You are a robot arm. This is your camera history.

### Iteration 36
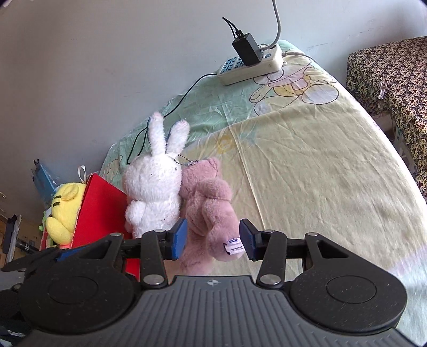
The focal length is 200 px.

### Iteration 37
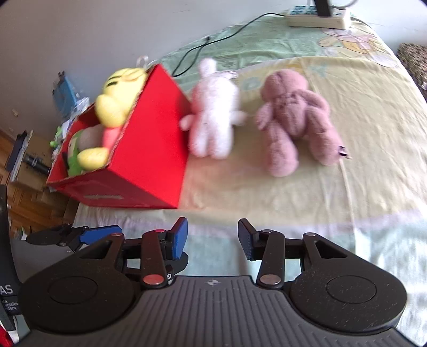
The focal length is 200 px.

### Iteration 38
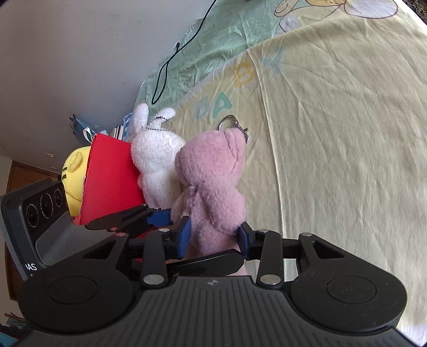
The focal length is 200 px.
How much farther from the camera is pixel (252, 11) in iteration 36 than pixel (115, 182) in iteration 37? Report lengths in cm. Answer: 20
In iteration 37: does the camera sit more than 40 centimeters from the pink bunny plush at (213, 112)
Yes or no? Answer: no
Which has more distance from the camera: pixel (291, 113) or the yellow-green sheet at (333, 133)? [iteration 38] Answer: pixel (291, 113)
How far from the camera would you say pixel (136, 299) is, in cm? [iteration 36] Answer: 5
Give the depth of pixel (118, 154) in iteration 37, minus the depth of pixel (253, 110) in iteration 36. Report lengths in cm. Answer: -15
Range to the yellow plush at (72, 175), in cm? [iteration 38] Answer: 24
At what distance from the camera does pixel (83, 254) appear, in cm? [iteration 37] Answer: 6
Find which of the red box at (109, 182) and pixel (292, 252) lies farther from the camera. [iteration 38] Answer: red box at (109, 182)
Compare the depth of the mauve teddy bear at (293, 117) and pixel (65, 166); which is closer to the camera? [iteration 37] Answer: mauve teddy bear at (293, 117)
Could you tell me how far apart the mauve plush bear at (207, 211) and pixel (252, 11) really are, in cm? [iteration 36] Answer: 55
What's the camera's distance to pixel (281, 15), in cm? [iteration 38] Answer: 19
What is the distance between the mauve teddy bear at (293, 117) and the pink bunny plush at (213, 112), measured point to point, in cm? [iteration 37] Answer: 11
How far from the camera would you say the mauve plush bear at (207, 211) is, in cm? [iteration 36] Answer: 21
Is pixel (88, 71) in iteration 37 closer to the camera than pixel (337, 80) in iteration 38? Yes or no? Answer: no
